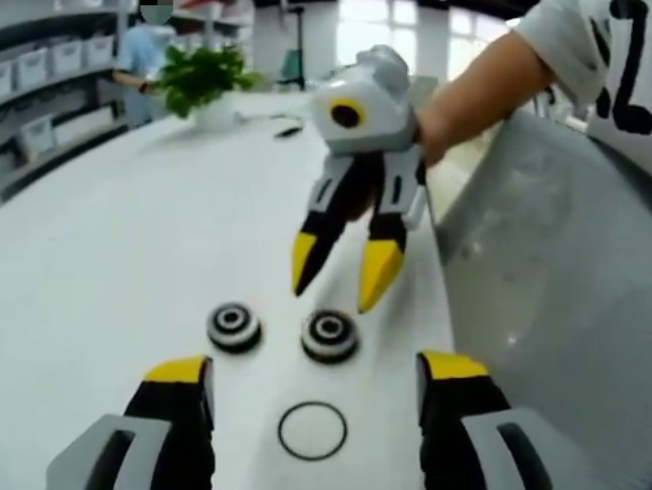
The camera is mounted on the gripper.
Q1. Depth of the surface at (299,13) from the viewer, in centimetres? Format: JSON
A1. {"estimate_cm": 154.2}

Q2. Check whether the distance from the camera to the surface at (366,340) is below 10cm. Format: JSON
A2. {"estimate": false}

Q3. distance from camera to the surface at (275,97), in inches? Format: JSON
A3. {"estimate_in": 58.8}

